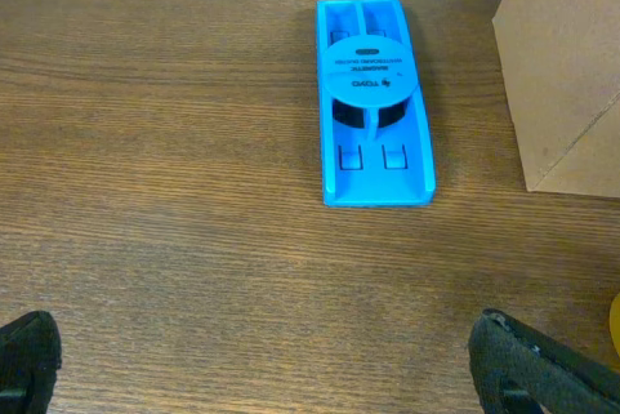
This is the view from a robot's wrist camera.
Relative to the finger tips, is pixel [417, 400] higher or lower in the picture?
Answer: Lower.
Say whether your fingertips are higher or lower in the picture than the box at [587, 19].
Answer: Lower.
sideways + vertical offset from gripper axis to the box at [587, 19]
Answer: Right: 132 millimetres; up: 57 millimetres.
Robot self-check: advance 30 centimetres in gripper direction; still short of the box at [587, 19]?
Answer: No.
